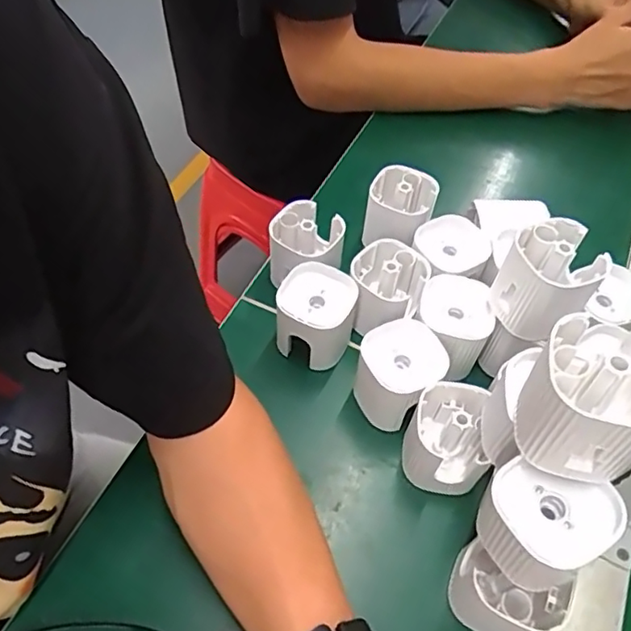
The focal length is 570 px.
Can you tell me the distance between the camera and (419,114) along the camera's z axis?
2.121 ft

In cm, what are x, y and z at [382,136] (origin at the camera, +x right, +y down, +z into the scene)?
(7.7, -20.3, 64.5)

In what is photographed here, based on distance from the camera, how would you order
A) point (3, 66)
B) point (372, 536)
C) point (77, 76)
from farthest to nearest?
point (372, 536) > point (77, 76) > point (3, 66)

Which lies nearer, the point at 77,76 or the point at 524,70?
the point at 77,76

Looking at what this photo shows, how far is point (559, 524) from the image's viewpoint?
10.83 inches

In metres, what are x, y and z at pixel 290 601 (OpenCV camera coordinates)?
(-0.013, 0.156, 0.308)

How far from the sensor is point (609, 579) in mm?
369

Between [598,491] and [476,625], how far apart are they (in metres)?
0.132

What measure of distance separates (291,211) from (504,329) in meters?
0.192

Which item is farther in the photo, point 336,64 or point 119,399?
point 336,64

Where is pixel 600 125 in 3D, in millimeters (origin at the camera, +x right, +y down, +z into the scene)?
(325, -216, 646)

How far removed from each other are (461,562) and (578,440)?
13.2cm

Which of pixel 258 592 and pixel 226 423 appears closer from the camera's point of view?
pixel 258 592

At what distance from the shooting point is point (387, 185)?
1.637 feet

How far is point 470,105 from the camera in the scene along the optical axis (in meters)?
0.644

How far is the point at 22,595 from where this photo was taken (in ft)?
1.089

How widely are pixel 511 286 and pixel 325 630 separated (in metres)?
0.237

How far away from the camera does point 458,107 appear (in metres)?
0.646

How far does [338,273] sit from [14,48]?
265mm

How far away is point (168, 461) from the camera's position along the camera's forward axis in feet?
1.147

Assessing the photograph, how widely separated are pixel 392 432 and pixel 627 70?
46.6 centimetres

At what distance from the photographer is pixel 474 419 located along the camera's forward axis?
0.366 m

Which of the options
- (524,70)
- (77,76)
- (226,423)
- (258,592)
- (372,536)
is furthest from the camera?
(524,70)
